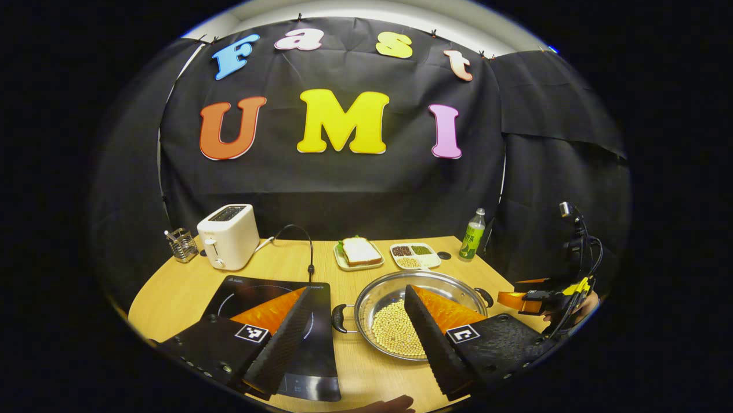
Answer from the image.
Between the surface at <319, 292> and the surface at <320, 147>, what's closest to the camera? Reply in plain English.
In the depth comparison of the surface at <319, 292> and the surface at <320, 147>, the closer one is the surface at <319, 292>.
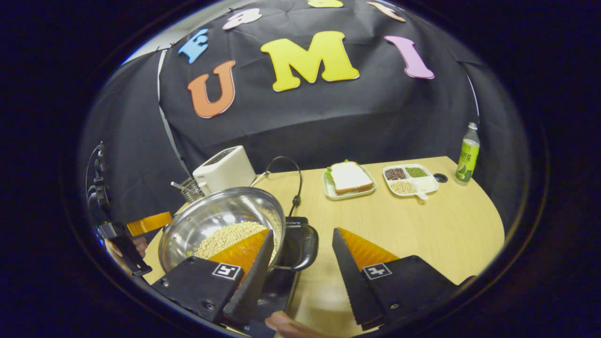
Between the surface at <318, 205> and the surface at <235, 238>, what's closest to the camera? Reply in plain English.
In the depth comparison of the surface at <318, 205> and the surface at <235, 238>, the closer one is the surface at <235, 238>.
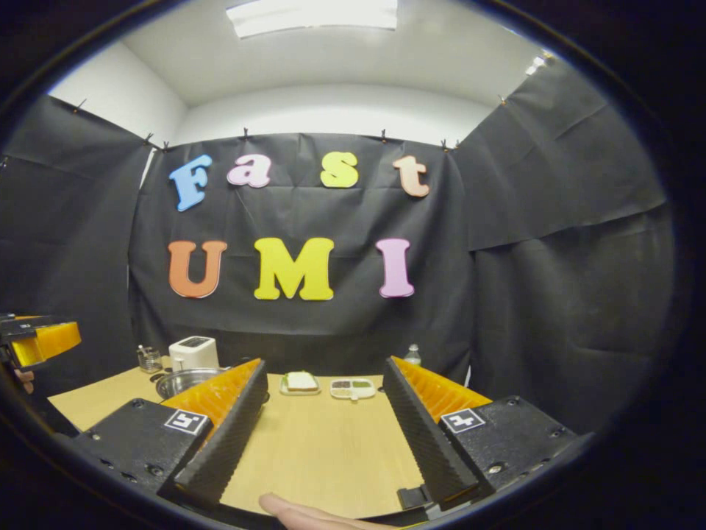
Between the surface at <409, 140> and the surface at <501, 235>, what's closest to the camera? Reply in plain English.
In the depth comparison of the surface at <409, 140> and the surface at <501, 235>, the closer one is the surface at <501, 235>.
